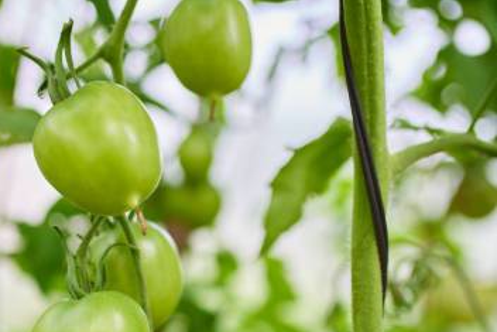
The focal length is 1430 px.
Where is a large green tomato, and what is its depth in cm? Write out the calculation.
Pixel: (99, 149)
Opposite edges: (68, 98), (134, 206)
Size in the image = sqrt((134 - 68)^2 + (206 - 98)^2) = 127 px
Physical size: about 6.1 cm
Distance = focal length * physical size / size in the image = 1430 * 6.1 / 127 = 68.7 cm
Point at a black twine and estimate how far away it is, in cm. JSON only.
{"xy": [364, 154], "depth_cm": 72.4}
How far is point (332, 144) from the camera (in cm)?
90.3
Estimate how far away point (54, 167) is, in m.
0.690
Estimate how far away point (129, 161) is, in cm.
68.9
